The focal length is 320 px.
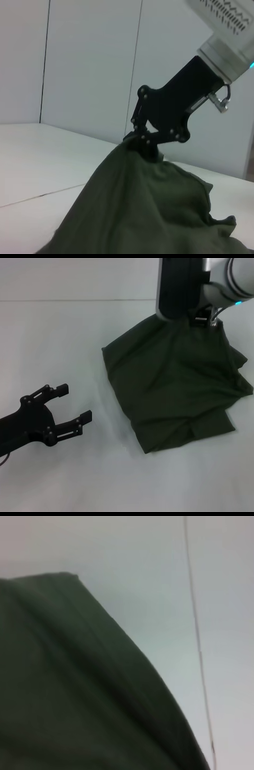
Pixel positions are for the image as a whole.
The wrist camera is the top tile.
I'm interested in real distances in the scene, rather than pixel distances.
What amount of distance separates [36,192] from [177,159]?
51.2cm

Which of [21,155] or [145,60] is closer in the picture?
[21,155]

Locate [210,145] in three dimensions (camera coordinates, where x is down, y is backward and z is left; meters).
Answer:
(0.053, -0.915, -0.234)

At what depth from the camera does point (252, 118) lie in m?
0.851

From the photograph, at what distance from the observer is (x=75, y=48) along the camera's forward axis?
115.5cm

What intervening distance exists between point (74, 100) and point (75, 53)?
167mm

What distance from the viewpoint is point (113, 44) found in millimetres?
1071

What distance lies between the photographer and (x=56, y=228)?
44.4 cm

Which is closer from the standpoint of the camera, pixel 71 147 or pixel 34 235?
pixel 34 235

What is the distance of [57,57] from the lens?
120.2cm

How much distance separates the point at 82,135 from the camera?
1.146 metres

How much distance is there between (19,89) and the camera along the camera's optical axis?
116.5cm

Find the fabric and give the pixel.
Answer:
(140, 206)

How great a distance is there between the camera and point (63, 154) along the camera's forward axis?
84.6 centimetres

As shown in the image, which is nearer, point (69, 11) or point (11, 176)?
point (11, 176)

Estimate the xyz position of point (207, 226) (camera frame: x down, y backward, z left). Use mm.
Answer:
(138, -452, -111)

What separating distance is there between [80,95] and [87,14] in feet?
0.928

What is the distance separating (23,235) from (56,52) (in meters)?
0.903
